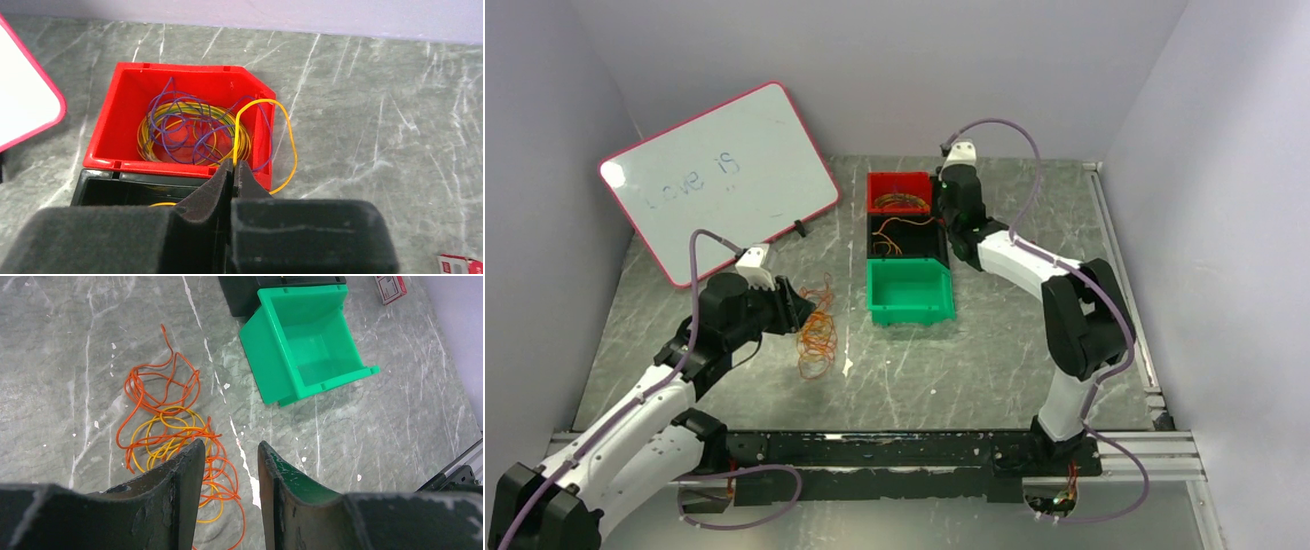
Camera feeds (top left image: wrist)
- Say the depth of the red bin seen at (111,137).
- About 10.0 in.
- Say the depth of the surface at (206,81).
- About 11.0 in.
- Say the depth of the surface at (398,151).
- About 12.1 in.
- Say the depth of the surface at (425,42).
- About 14.4 in.
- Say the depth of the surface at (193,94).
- About 11.9 in.
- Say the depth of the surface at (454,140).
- About 12.2 in.
